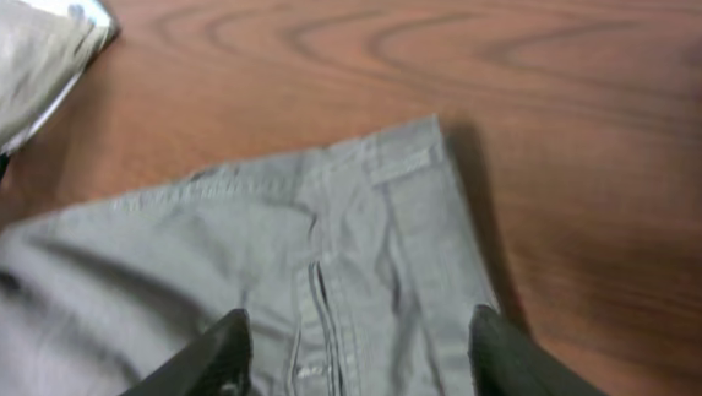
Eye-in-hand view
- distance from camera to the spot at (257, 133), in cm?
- 35.7cm
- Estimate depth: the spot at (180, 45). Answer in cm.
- 45.1cm
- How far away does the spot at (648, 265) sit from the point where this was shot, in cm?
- 22.1cm
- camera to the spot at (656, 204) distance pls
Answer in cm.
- 23.3cm
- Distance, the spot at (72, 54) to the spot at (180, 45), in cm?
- 14.4cm
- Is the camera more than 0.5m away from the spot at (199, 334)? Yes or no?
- no
